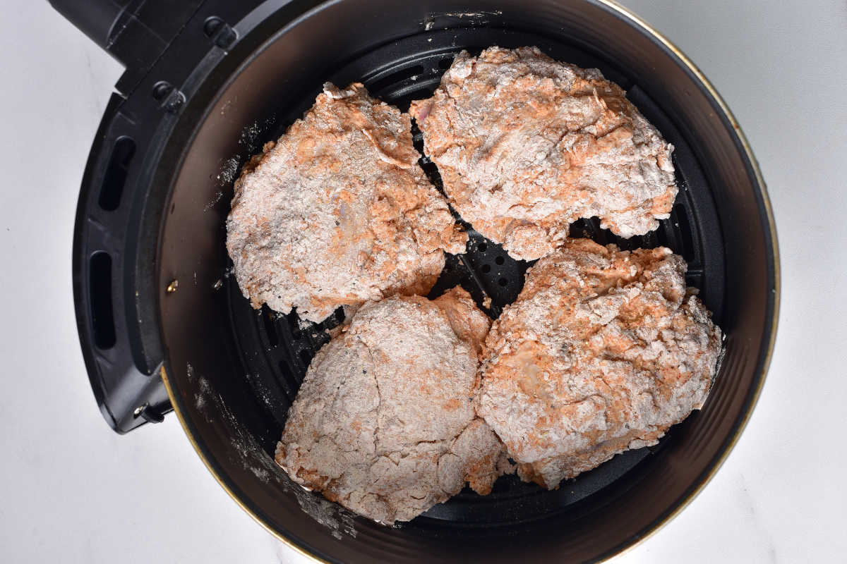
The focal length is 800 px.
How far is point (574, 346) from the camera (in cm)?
29.7
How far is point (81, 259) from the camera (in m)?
0.278
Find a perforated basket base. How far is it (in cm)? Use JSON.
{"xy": [479, 261], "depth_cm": 34.0}
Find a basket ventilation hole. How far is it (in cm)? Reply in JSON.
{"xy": [116, 173], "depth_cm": 28.3}
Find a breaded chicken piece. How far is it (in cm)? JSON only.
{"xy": [543, 151], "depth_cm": 29.1}
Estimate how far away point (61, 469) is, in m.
0.388
